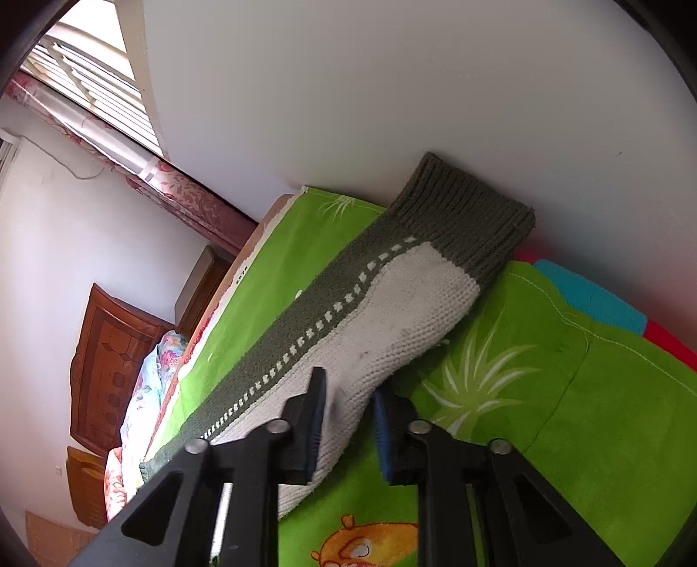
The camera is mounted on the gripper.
Tell me the distance from the camera to the spot at pixel [333, 218]. In centimetres, please.
22.4
In terms of depth, which comes first from the camera: the spot at pixel [137, 440] or the spot at pixel [323, 397]?
spot at pixel [323, 397]
Which is closer: the spot at pixel [397, 391], the spot at pixel [379, 406]?
spot at pixel [379, 406]
I want to know how far the spot at pixel [518, 233] is from the camera. In centimetres, please.
10.3
What is the distance between the camera and the spot at pixel [308, 448], in centimetres?
7.1
I'm wondering how far the spot at pixel [379, 406] is from the spot at pixel [323, 397]. In centimetres, please.
2.2
